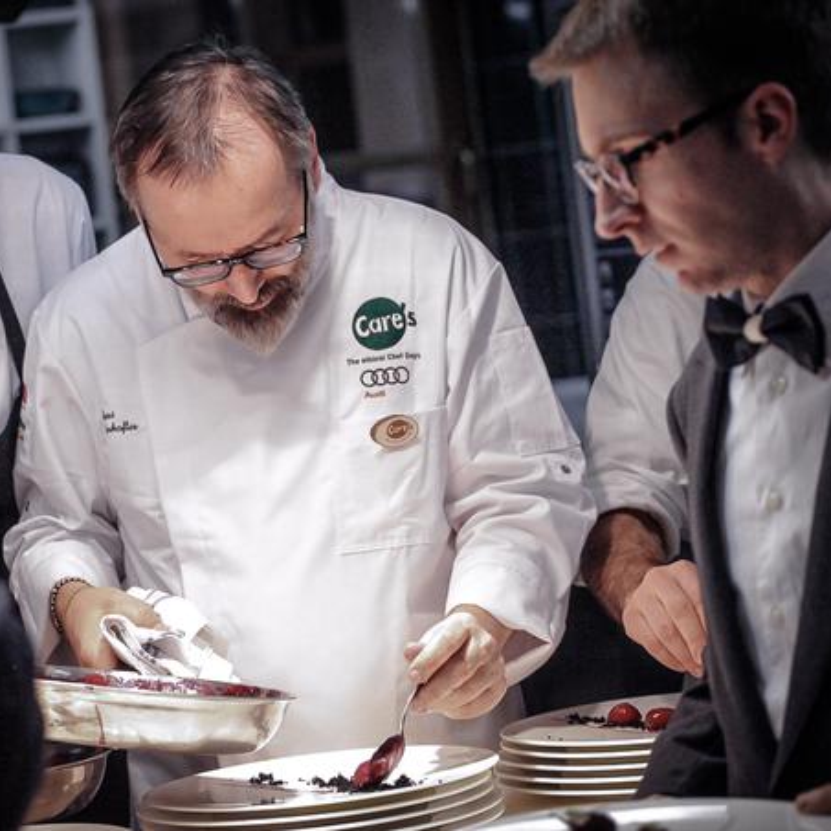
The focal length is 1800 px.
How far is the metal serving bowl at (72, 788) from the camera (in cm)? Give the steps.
Edge pixels: (71, 744), (48, 822)
Physical size ≈ 8.8 cm
Size in pixels = √((71 − 48)² + (822 − 744)²) = 81 px
Depth = focal length × physical size / size in pixels = 1800 × 8.8 / 81 = 195.6 cm
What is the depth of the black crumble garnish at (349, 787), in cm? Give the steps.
Edge pixels: (308, 780), (419, 784)
Physical size ≈ 12.3 cm
Size in pixels = √((419 − 308)² + (784 − 780)²) = 111 px
Depth = focal length × physical size / size in pixels = 1800 × 12.3 / 111 = 199.5 cm
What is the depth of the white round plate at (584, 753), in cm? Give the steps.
Edge pixels: (499, 755), (649, 754)
Physical size ≈ 16.9 cm
Size in pixels = √((649 − 499)² + (755 − 754)²) = 150 px
Depth = focal length × physical size / size in pixels = 1800 × 16.9 / 150 = 202.8 cm
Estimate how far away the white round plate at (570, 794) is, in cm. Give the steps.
Edge pixels: (508, 791), (635, 791)
Physical size ≈ 14.3 cm
Size in pixels = 635 − 508 = 127 px
Depth = focal length × physical size / size in pixels = 1800 × 14.3 / 127 = 202.7 cm
